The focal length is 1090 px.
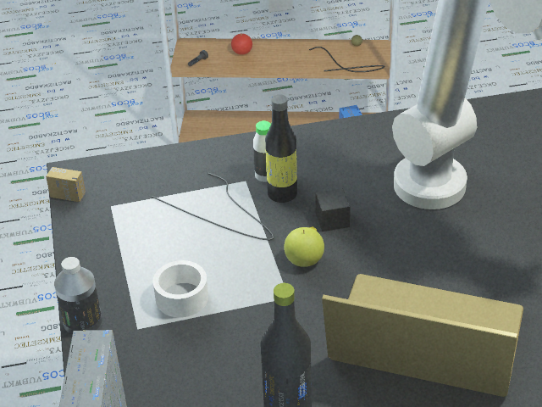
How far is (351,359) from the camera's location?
1839mm

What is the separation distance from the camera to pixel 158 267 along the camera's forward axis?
2045 millimetres

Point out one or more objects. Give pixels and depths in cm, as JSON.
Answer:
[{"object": "bottle", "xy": [285, 355], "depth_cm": 161.6}]

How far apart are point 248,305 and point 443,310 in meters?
0.346

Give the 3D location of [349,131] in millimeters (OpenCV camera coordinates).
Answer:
(168, -153, 2339)

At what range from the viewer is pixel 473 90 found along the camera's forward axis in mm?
3979

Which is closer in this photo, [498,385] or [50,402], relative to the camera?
[498,385]

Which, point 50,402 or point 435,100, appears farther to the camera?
point 50,402

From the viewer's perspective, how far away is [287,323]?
1597 millimetres

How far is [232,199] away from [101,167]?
0.986ft

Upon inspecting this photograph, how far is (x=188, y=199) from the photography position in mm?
2188

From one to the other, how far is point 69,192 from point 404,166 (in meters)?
0.674

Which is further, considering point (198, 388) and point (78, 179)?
point (78, 179)

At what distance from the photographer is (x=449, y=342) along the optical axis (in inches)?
67.04

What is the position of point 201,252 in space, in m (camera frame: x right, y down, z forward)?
(-0.131, 0.092, 2.072)

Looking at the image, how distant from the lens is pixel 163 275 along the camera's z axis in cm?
197.6

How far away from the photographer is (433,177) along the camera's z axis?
2124 mm

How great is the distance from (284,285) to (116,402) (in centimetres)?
33.2
